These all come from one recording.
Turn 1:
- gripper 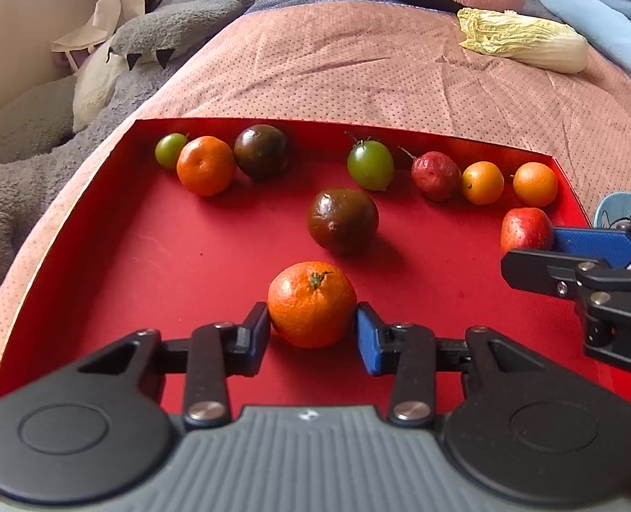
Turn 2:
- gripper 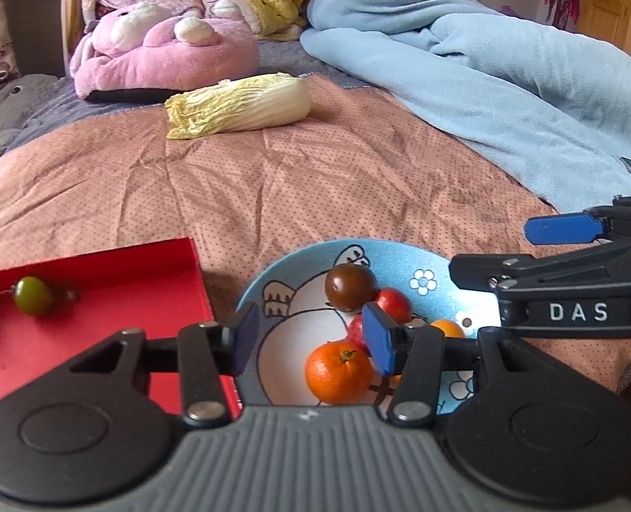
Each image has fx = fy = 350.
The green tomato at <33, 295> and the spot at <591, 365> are 44.5 centimetres apart.
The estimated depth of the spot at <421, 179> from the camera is 40.0 centimetres.
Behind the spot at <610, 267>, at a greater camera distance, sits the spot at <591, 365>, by 12.7 centimetres.
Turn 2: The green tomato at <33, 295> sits 20.1 centimetres from the camera.
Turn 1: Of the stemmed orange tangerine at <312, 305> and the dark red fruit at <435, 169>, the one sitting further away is the dark red fruit.
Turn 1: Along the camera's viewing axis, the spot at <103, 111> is 63.4 centimetres out.
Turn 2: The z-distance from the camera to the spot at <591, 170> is 35.2 centimetres.
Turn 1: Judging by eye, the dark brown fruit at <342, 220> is 18.4 centimetres from the camera.
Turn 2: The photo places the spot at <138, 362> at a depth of 8.2 centimetres.
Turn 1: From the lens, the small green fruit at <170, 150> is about 22.9 centimetres away.
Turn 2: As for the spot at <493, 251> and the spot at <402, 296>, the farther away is the spot at <493, 251>.
